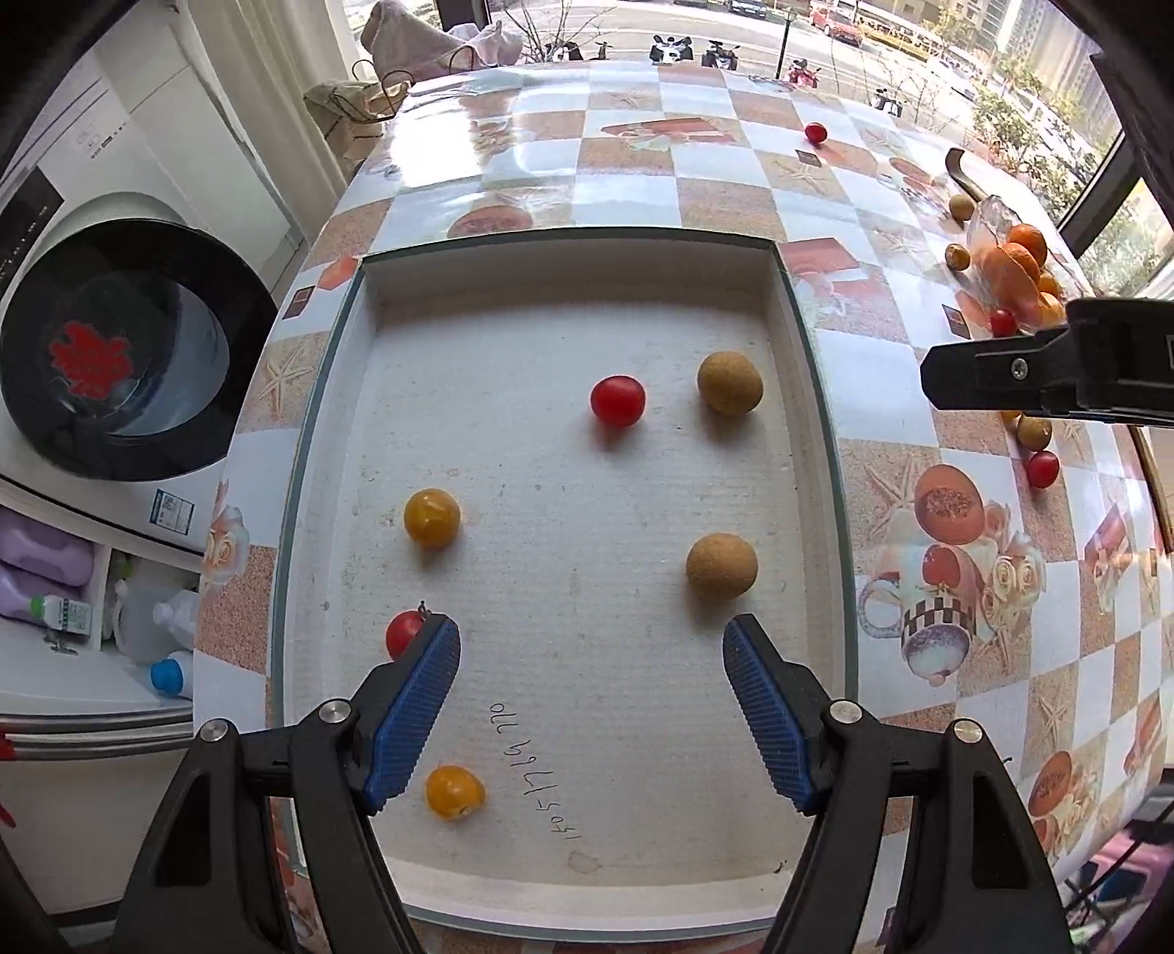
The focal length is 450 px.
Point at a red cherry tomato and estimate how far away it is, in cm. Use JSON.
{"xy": [617, 398], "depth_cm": 17.0}
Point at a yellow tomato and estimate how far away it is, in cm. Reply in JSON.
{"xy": [454, 793], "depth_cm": 12.9}
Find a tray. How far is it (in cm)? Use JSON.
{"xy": [467, 356], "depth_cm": 20.0}
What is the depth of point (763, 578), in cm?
16.5
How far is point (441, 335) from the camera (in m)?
0.205
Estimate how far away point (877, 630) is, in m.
0.159
